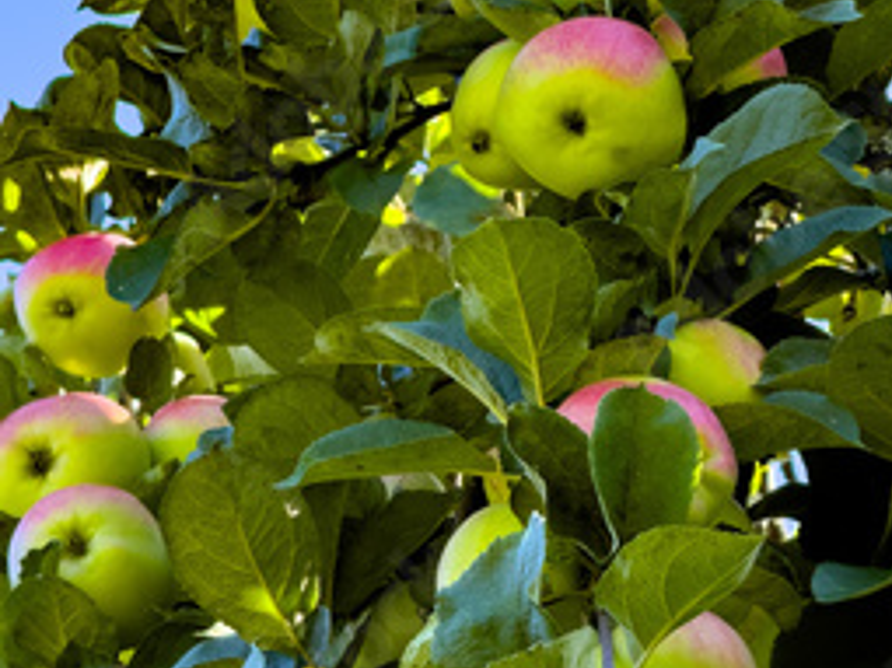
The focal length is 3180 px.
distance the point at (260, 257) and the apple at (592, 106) Estimated: 0.33 meters.
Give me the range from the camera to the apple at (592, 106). Around 1.29 meters.
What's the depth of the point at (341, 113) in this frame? 1.51 meters, roughly.
